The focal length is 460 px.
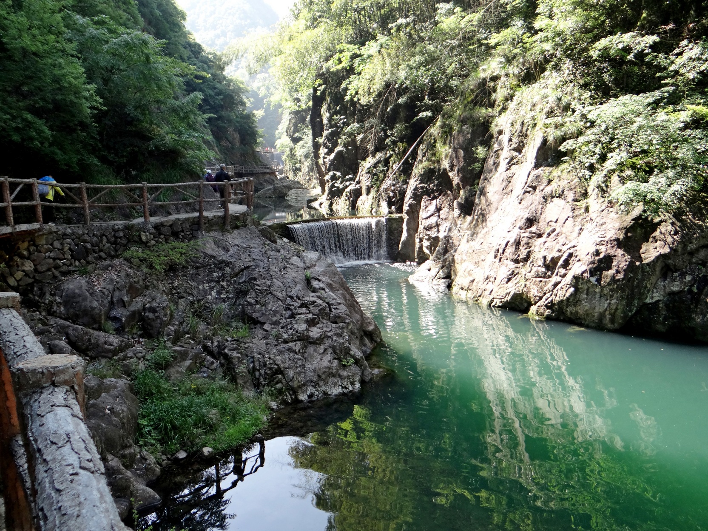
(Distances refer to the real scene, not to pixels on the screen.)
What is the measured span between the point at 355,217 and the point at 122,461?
16.5m

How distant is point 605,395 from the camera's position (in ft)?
29.1

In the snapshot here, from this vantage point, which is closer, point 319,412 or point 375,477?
point 375,477

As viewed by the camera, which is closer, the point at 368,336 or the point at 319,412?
the point at 319,412

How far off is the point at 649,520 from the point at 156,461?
6.22 metres

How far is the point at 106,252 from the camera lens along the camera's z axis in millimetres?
8469

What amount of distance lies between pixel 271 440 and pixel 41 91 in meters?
8.09

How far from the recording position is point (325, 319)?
368 inches

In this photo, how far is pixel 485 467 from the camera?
21.2ft

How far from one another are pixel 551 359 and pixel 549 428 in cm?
317

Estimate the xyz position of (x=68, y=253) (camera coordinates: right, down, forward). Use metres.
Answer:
(-4.91, -0.21, 7.93)

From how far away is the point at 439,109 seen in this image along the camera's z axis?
2166 cm

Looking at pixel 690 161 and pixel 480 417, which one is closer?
pixel 480 417

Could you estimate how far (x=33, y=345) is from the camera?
3527mm

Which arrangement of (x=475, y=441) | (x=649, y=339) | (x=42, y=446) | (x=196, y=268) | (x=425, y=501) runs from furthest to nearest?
(x=649, y=339) → (x=196, y=268) → (x=475, y=441) → (x=425, y=501) → (x=42, y=446)

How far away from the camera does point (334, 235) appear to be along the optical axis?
810 inches

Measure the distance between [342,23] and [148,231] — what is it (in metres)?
23.8

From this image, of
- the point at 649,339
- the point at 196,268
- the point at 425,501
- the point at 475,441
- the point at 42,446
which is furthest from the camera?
the point at 649,339

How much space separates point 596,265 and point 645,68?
5301 millimetres

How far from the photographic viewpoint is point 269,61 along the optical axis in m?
36.0

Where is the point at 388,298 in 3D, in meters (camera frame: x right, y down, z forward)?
(1.16, 1.10, 15.35)

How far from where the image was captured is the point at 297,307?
30.6ft

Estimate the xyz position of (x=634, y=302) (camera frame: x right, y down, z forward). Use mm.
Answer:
(6754, 901, 11094)
